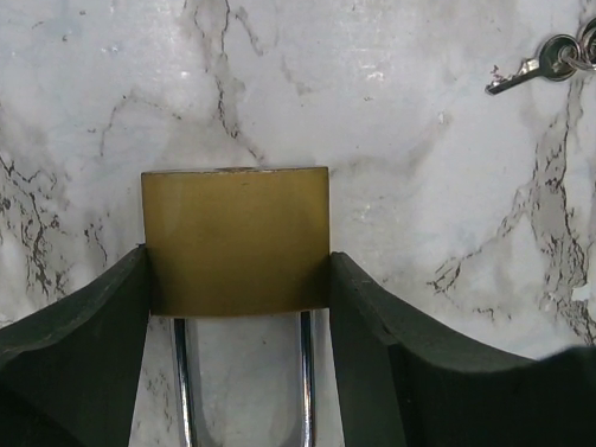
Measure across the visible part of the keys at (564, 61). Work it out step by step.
Real size ≈ 1.5 cm
Opposite edges: (558, 35), (568, 79)
Size in pixels = √((568 − 558)² + (79 − 35)²) = 45 px
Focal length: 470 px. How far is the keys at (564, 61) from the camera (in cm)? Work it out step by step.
Depth = focal length × real size ÷ size in pixels = 470 × 1.5 ÷ 45 = 15.7 cm
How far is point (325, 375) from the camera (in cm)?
16.3
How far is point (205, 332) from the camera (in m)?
0.159
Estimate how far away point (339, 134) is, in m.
0.153
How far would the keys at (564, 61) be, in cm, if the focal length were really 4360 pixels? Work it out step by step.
Depth = focal length × real size ÷ size in pixels = 4360 × 1.5 ÷ 45 = 145.3 cm
